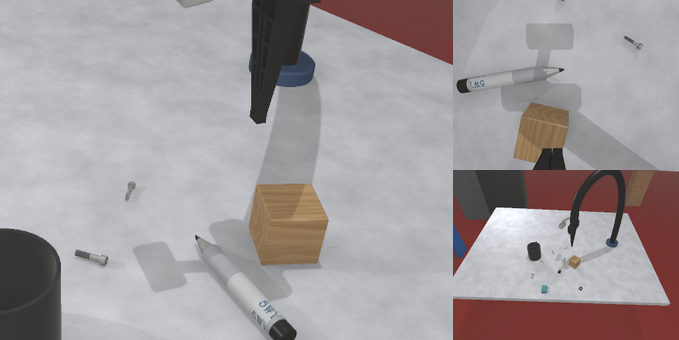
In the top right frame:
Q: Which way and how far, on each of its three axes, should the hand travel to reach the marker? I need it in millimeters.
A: Along the gripper's own axes, the marker is offset from the fingertips by 67 mm to the left, 33 mm up and 115 mm forward.
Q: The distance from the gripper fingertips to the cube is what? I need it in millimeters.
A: The distance from the fingertips to the cube is 84 mm.
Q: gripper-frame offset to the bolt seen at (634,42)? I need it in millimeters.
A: For the jaws to reach the bolt seen at (634,42), they need to travel 96 mm to the right, 78 mm up and 124 mm forward.
